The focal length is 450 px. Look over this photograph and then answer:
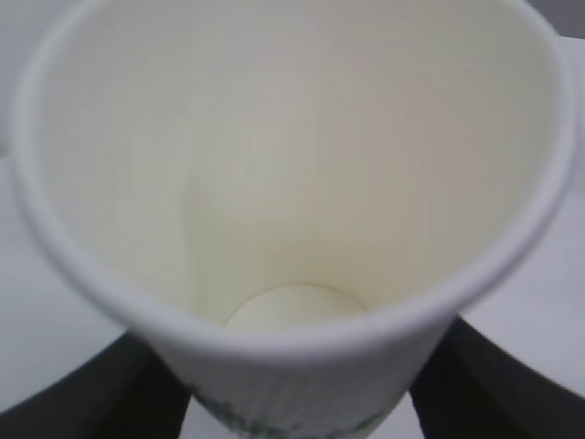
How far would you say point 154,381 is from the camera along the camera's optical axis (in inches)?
3.58

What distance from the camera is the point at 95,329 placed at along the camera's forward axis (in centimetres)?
29.4

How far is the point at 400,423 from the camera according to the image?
24.1 cm

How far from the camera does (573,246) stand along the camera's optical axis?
0.328 m

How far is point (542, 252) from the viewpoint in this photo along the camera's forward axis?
1.066 ft

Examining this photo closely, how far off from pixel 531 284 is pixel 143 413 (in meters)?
0.289

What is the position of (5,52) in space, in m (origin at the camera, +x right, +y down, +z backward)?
(-0.264, -0.140, -0.417)

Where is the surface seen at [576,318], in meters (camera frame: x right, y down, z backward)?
(0.178, 0.072, -0.285)

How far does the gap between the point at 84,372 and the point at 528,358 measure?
10.43 inches

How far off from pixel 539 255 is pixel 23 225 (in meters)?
0.398

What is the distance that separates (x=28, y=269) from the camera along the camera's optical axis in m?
0.334

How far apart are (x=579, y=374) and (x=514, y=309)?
4.9 centimetres

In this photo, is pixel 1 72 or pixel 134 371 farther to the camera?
pixel 1 72

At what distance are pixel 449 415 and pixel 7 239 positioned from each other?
1.208ft

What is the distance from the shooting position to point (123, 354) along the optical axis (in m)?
0.087

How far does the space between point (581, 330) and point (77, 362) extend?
310 mm

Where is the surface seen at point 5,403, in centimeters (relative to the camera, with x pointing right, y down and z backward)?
(-16.5, 11.4, -25.9)

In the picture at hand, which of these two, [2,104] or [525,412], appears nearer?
[525,412]

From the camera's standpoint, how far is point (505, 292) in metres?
0.302

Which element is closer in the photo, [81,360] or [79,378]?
[79,378]

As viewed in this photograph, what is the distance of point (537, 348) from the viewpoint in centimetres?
27.2

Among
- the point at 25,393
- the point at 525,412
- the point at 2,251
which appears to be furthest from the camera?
the point at 2,251

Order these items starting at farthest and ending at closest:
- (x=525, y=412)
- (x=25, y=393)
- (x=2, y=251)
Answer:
(x=2, y=251) → (x=25, y=393) → (x=525, y=412)
